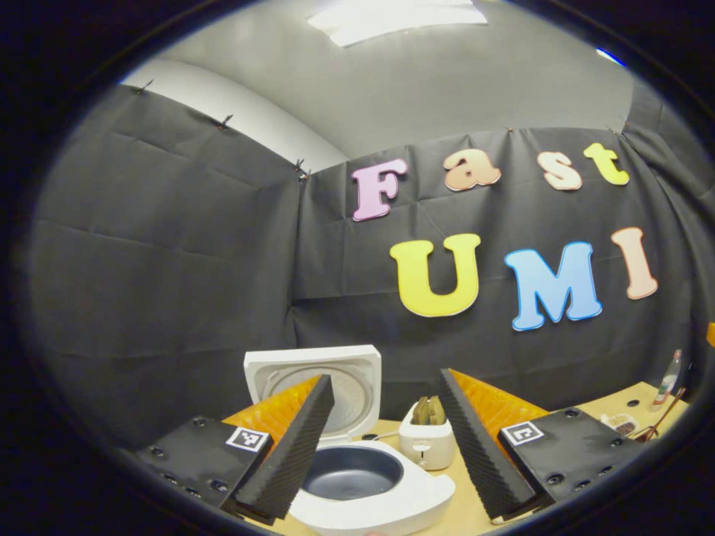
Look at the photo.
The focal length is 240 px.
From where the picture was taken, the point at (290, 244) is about 128.1 cm away.
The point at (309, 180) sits 144.5 cm from the camera.
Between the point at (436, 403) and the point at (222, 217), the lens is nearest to the point at (436, 403).
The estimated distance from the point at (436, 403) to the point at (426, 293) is 44.9 cm.
